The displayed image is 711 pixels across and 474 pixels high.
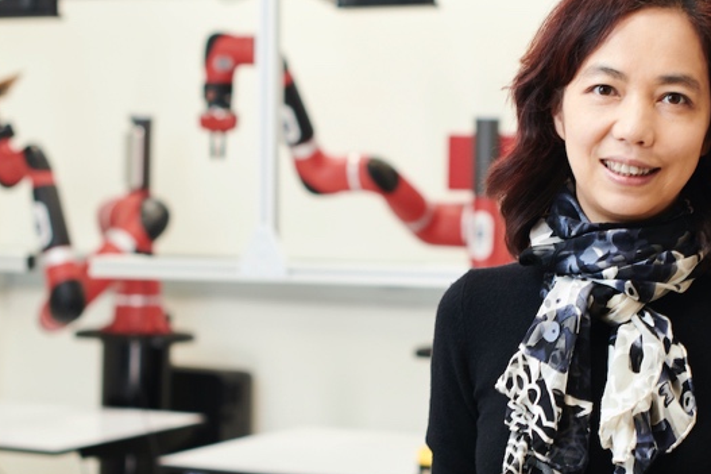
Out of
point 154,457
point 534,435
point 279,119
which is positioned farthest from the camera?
point 154,457

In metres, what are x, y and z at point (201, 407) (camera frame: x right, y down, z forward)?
(-0.49, 0.55, 4.86)

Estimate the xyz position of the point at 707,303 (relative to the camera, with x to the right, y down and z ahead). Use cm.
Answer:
(30, 6, 127)

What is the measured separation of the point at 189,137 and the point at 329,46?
601 millimetres

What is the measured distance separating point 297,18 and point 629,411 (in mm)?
3756

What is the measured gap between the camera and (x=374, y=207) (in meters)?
4.74

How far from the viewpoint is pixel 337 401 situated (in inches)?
189

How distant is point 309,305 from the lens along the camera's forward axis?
4.86 meters

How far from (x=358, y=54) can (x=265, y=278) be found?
166 cm

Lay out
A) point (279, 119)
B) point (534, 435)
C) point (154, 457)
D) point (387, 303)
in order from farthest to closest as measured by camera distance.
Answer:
point (387, 303)
point (154, 457)
point (279, 119)
point (534, 435)

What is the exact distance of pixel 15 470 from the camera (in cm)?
533

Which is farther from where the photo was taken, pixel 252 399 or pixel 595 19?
pixel 252 399

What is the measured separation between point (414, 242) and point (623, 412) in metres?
3.46

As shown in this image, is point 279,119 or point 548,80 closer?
point 548,80

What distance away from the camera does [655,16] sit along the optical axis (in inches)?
48.6

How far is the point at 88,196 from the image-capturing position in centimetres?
526

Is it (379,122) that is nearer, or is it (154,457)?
(154,457)

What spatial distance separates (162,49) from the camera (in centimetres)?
504

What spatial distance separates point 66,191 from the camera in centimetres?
531

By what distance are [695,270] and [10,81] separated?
324cm

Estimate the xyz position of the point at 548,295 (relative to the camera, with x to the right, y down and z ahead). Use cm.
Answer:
(17, 5, 130)

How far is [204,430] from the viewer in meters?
4.81

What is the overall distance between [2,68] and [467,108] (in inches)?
69.3
